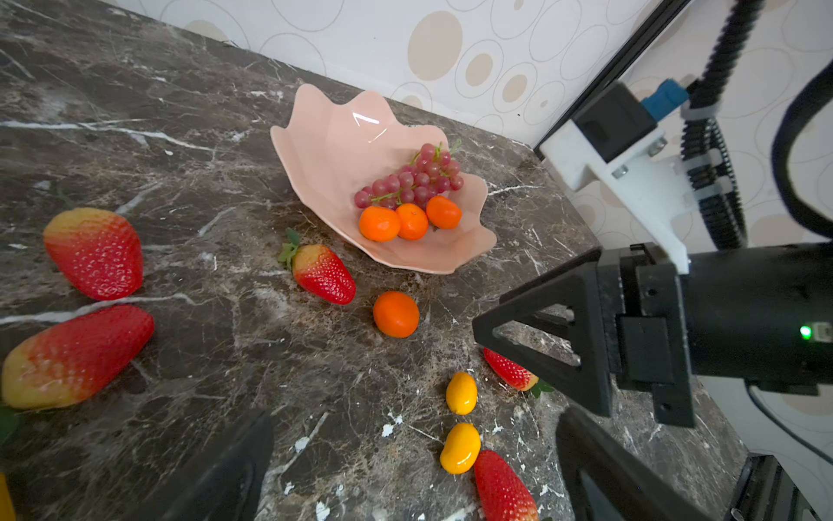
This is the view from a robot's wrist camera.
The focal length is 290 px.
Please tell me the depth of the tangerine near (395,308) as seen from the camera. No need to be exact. Approximately 26 cm
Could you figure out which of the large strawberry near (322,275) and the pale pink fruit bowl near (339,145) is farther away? The pale pink fruit bowl
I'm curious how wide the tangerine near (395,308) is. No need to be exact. Approximately 4 cm
